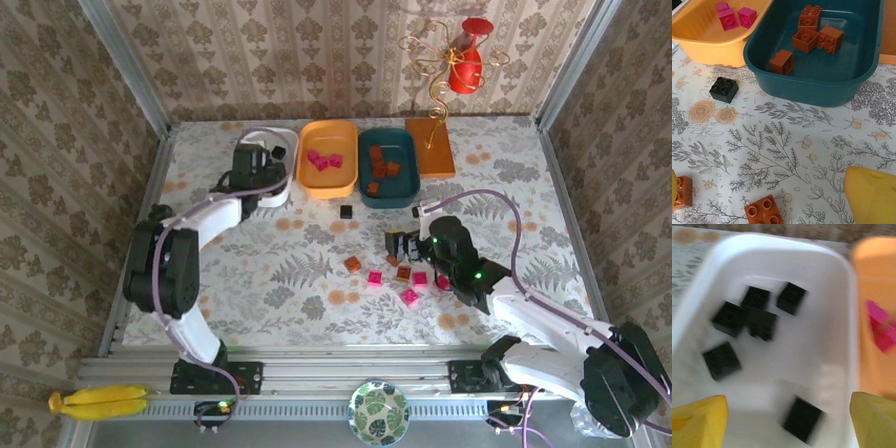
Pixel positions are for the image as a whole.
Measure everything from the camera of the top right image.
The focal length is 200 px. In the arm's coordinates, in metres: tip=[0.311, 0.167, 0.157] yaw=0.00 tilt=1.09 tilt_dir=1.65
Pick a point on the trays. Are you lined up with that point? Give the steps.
Trays: pixel (812, 90)
Spot straight below the gripper: (781, 213)
Offset right in the picture: about 0.050 m
Offset up in the picture: about 0.122 m
Picture right, in the arm's axes = (cos(yaw), sin(yaw)) = (cos(0.00), sin(0.00)) = (1.000, 0.000)
Picture up, in the arm's axes = (-sin(yaw), cos(yaw)) = (0.000, 1.000)
Move = offset right * picture right + offset up * picture up = 0.050 * (1.000, 0.000) + 0.122 * (0.000, 1.000) = (0.050, 0.122) m
New position = tip + move = (0.311, 0.167) + (0.050, 0.122) = (0.361, 0.289) m
Distance to move = sqrt(0.050^2 + 0.122^2) = 0.132 m
Lined up (within 0.02 m)? 0.132 >= 0.02, so no
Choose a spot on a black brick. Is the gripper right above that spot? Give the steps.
Black brick: pixel (723, 89)
Spot straight below the gripper: (781, 213)
Offset right in the picture: about -0.071 m
Offset up in the picture: about 0.165 m
Picture right, in the arm's axes = (cos(yaw), sin(yaw)) = (cos(0.00), sin(0.00)) = (1.000, 0.000)
Picture up, in the arm's axes = (-sin(yaw), cos(yaw)) = (0.000, 1.000)
Move = offset right * picture right + offset up * picture up = -0.071 * (1.000, 0.000) + 0.165 * (0.000, 1.000) = (-0.071, 0.165) m
New position = tip + move = (0.311, 0.167) + (-0.071, 0.165) = (0.240, 0.332) m
Distance to move = sqrt((-0.071)^2 + 0.165^2) = 0.180 m
Lined up (within 0.02 m)? 0.180 >= 0.02, so no
